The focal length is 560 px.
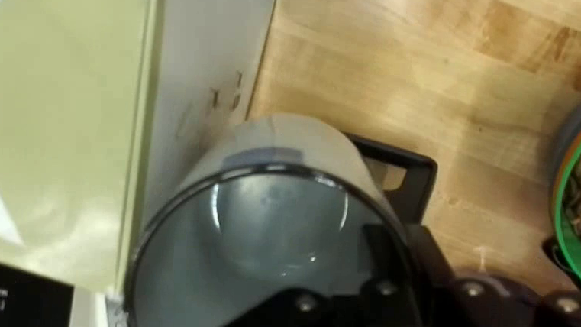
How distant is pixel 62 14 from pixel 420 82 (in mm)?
187

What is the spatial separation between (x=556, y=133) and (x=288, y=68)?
145mm

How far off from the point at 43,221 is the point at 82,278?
2.4 centimetres

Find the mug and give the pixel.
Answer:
(266, 226)

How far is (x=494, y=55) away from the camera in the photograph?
28.4 centimetres

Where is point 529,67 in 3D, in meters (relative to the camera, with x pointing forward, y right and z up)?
(0.282, 0.119, 0.048)

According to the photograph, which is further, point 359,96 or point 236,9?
point 359,96

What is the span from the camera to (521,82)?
28.6cm

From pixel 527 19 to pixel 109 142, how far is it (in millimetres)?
207

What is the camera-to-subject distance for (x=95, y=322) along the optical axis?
32.7 cm

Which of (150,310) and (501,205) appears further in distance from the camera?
(501,205)

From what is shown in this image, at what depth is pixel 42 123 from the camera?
0.179 m

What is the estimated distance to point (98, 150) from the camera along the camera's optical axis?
178mm

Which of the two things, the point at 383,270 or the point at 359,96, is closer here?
the point at 383,270

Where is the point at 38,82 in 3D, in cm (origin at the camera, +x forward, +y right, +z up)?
(17.5, -7.7, 2.5)

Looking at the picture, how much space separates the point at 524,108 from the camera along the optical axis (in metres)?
0.290

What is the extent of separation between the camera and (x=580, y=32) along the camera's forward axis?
10.70 inches

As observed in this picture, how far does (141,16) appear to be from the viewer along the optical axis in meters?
0.159
